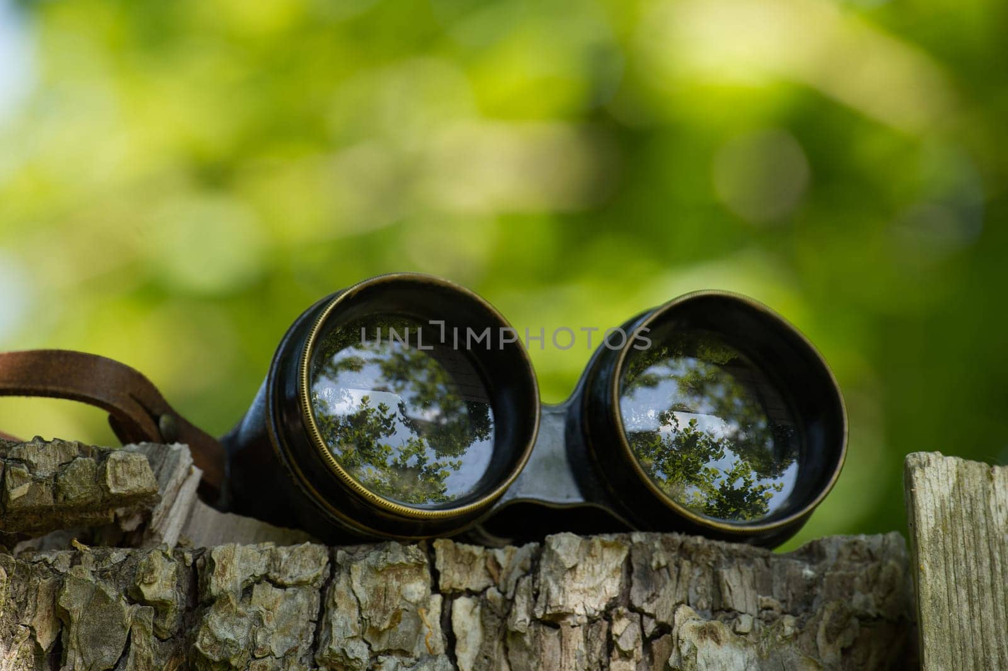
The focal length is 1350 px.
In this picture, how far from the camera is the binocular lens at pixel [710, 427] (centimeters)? 30.3
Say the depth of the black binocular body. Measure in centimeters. 28.1
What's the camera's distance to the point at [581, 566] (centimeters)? 27.5
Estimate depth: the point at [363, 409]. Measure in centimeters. 27.9
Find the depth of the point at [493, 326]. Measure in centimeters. 28.9
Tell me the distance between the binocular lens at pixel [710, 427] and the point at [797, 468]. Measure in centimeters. 2.3
